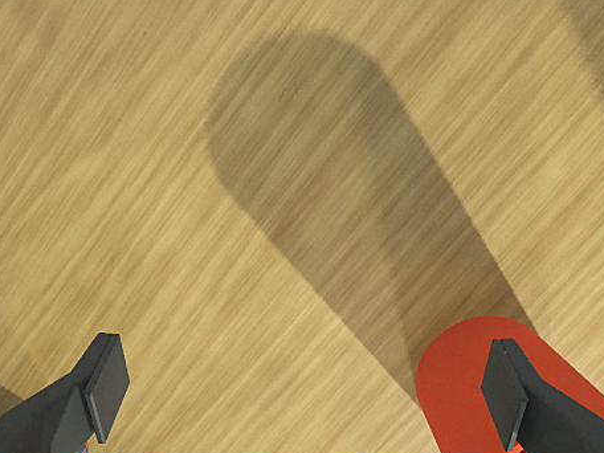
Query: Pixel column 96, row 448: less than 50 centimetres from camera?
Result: yes
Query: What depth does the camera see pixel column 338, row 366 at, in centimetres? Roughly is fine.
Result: 29 centimetres
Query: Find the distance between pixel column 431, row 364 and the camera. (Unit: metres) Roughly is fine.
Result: 0.27 metres
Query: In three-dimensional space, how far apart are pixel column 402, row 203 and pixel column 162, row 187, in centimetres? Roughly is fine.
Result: 12 centimetres
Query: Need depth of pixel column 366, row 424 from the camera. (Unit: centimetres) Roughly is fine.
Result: 30 centimetres
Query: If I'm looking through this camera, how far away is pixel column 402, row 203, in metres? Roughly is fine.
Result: 0.27 metres
